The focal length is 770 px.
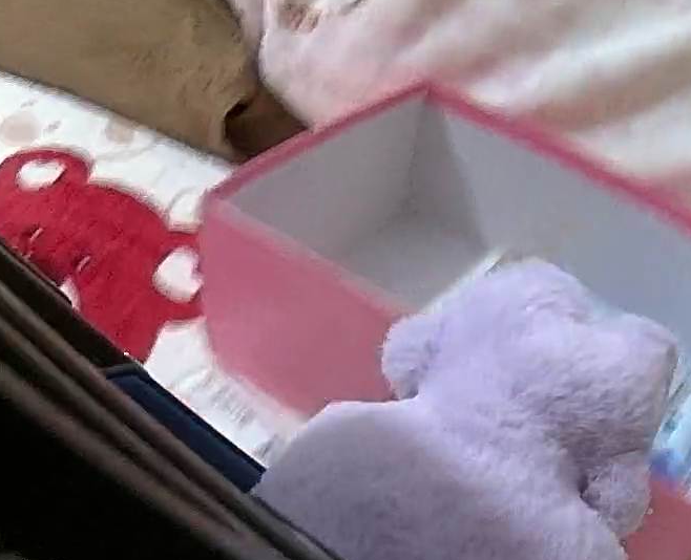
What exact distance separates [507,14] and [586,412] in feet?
1.362

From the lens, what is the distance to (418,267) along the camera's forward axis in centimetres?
52.8

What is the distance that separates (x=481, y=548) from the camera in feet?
0.382

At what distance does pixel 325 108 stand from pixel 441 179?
0.335 ft

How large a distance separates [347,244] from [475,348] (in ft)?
1.277

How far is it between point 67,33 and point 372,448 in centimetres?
62.4

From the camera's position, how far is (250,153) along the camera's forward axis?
602mm

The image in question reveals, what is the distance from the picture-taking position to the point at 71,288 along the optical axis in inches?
18.89

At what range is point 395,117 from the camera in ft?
1.646

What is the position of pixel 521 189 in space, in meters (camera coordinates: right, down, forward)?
(0.113, -0.061, 0.501)

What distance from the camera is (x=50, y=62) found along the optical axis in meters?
0.653

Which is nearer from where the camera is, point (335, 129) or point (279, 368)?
point (279, 368)

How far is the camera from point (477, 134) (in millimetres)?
503

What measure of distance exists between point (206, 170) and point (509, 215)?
0.229 m

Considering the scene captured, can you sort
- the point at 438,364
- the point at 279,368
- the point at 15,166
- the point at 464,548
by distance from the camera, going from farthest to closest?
the point at 15,166
the point at 279,368
the point at 438,364
the point at 464,548

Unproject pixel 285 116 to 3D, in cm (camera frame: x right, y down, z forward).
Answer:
(-4.8, -12.8, 60.4)

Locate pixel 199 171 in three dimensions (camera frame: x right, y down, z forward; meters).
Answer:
(-0.111, -0.084, 0.585)

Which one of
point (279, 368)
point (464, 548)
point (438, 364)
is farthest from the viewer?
point (279, 368)

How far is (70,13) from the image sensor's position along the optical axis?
2.105 ft

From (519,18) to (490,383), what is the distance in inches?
16.01

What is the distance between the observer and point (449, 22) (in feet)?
1.658

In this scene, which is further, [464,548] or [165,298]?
[165,298]

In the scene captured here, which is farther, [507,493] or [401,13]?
[401,13]
